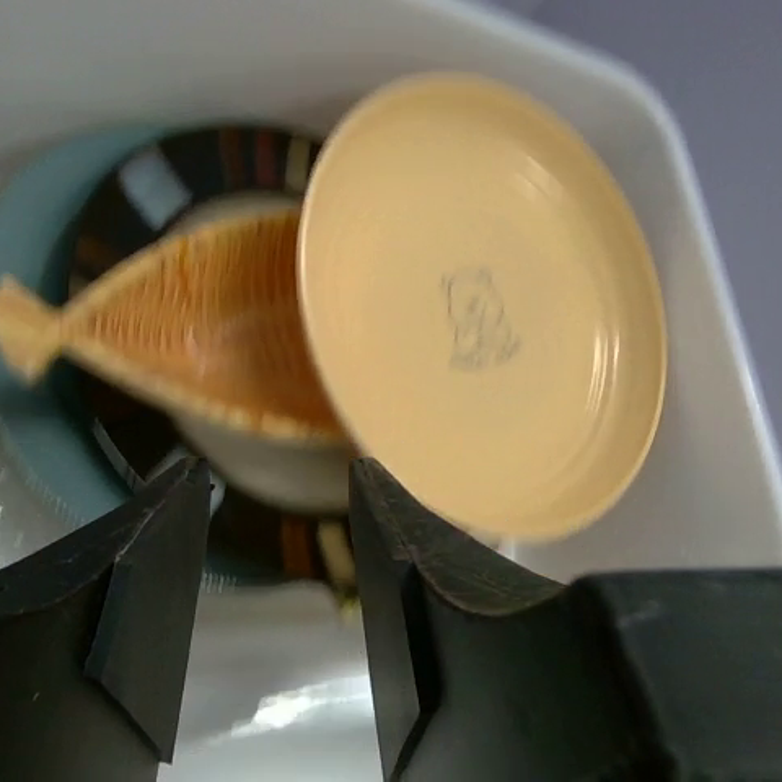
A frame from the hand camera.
For the orange leaf-shaped plate @ (184, 328) to come late in a sideways sweep across the picture, which side should the sweep start on, left or right?
=> Right.
If an object sitting exactly at the photo's centre swapped places with the black-rimmed plate @ (264, 530), which way would that object move, right or left?
=> Left.
